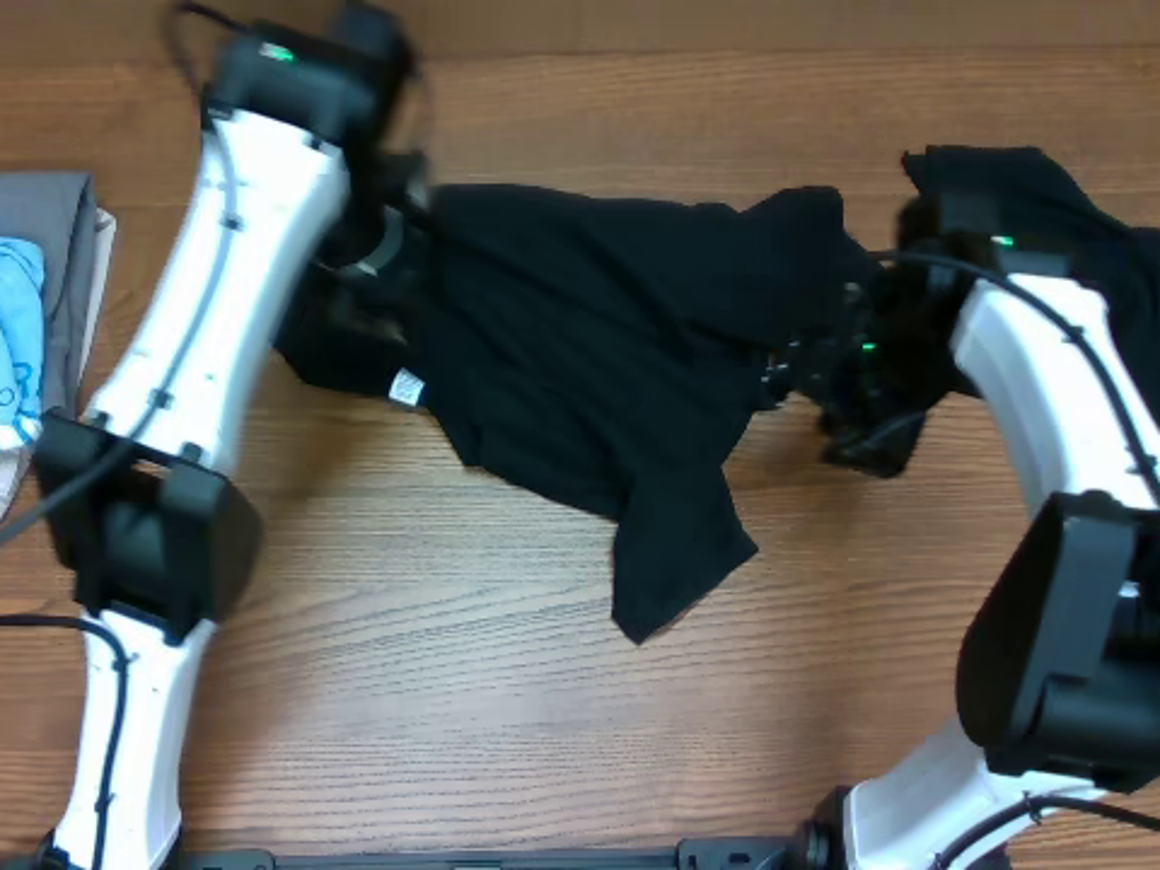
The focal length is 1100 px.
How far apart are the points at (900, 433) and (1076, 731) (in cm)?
33.8
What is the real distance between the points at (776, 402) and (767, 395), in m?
0.009
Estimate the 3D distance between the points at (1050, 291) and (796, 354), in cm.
22.2
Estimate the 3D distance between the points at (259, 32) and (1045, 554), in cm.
44.2
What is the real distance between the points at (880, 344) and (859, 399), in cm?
4.3
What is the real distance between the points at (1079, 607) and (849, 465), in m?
0.378
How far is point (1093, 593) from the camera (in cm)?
45.3
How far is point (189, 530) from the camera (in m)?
0.507
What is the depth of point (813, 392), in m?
0.768
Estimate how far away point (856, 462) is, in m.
0.820
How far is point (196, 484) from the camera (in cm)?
50.0
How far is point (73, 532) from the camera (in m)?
0.544
